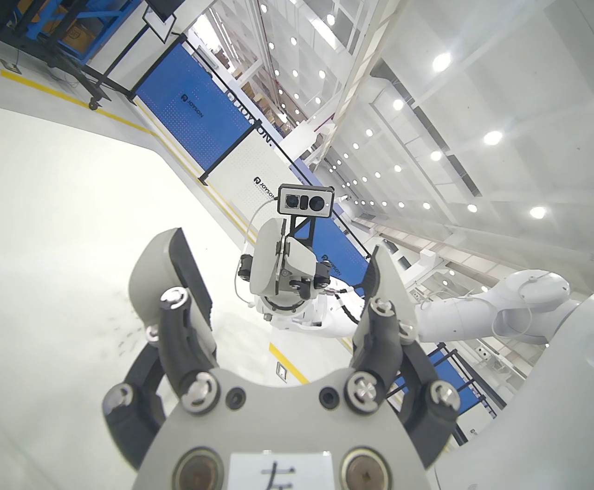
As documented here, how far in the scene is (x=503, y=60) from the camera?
8.589ft

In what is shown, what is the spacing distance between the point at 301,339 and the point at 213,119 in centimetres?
314.8

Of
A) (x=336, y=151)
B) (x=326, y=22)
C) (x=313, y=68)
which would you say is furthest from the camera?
(x=336, y=151)

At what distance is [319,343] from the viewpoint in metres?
2.950

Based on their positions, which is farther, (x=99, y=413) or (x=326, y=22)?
(x=326, y=22)

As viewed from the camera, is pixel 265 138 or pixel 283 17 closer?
pixel 265 138

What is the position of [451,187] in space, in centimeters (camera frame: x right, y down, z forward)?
(371.6, -133.2, 491.9)

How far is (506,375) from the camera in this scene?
3.493m

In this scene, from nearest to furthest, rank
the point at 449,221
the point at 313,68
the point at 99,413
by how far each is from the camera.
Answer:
the point at 99,413
the point at 313,68
the point at 449,221

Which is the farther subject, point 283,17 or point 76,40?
point 283,17

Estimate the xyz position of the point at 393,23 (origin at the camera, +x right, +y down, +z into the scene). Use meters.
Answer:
(1.702, -3.620, 3.333)

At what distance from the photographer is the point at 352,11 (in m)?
3.689

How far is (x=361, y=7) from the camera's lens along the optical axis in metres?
3.539

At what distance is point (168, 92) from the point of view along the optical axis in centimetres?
291.6

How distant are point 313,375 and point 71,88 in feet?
11.599

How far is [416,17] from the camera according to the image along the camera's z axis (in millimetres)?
3017

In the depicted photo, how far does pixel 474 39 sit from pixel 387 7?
1.355 meters

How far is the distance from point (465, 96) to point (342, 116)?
9.534 ft

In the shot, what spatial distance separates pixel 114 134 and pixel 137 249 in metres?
2.393

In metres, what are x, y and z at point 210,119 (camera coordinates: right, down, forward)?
(-1.102, -1.768, 3.049)

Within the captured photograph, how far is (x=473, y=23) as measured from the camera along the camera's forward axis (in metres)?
2.556

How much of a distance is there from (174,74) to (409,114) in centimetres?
436.9

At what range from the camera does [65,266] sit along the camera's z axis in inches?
9.18
